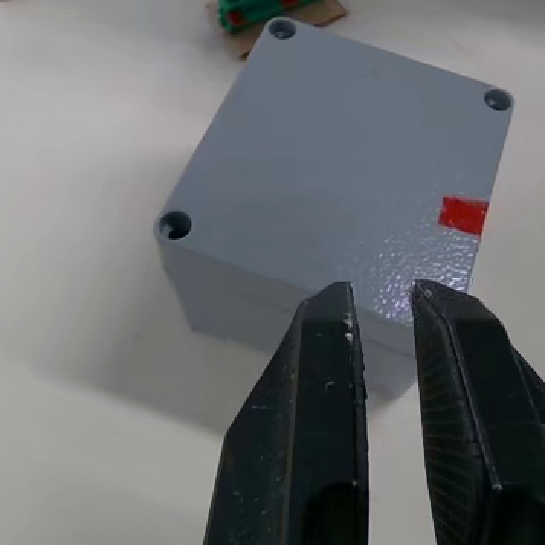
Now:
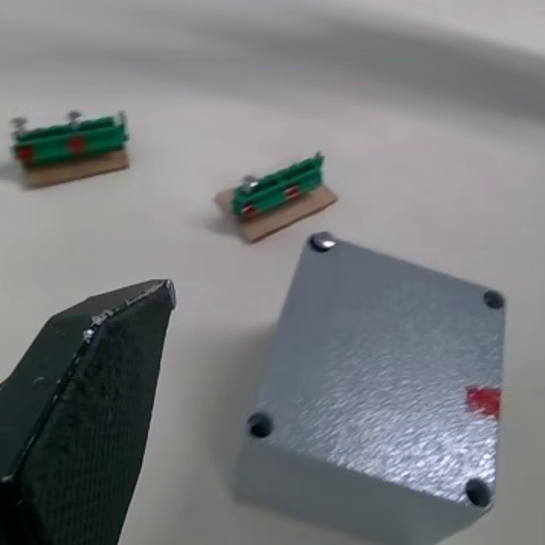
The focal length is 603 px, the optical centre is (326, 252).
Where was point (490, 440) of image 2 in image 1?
[465, 259]
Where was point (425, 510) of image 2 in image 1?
[376, 338]
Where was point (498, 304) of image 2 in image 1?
[503, 106]
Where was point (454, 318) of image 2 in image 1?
[442, 119]
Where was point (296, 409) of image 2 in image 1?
[221, 210]
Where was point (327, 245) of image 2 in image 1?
[287, 30]
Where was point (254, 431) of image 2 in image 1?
[171, 234]
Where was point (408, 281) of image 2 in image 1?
[389, 75]
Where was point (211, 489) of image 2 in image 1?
[163, 314]
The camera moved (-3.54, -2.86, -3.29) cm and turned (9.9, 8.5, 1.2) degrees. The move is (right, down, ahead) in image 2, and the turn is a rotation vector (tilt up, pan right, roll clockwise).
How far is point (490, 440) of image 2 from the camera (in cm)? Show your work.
In image 1: (465, 259)
Lens distortion: small
Without the rotation = (465, 259) rotated by (-9.9, -8.5, -1.2) degrees = (376, 361)
Parallax in x = 376 − 490 = -114 px
Pixels from centre = 376 − 326 = 50 px
Depth = (focal length × move right − pixels from centre × move ahead) / parallax = (603 × (-3.54) − 50 × (-3.29)) / (-114) = (-2134.62 − (-164.5)) / (-114) = -1970.12 / (-114) = 17.3 cm
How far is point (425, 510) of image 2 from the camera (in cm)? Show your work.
In image 1: (376, 338)
Lens distortion: small
Without the rotation = (376, 338) rotated by (-9.9, -8.5, -1.2) degrees = (289, 448)
Parallax in x = 289 − 425 = -136 px
Pixels from centre = 289 − 326 = -37 px
Depth = (focal length × move right − pixels from centre × move ahead) / parallax = (603 × (-3.54) − (-37) × (-3.29)) / (-136) = (-2134.62 − 121.73) / (-136) = -2256.35 / (-136) = 16.6 cm
